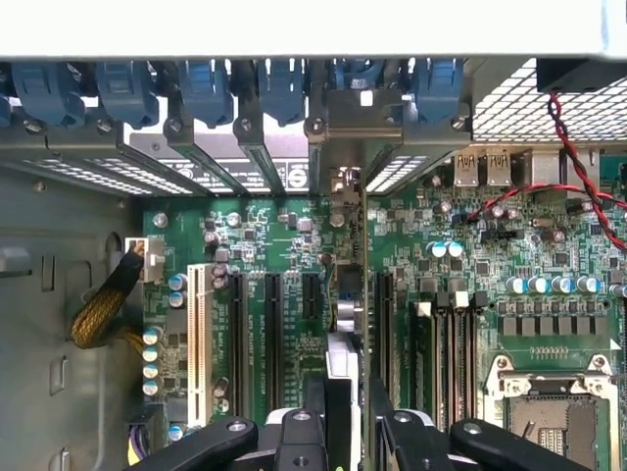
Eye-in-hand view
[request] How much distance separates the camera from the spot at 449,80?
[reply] about 9.7 cm
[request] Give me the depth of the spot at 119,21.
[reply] about 6.8 cm
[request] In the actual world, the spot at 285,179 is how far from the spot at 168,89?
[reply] about 11.2 cm
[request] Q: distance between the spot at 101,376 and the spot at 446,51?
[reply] about 20.2 cm
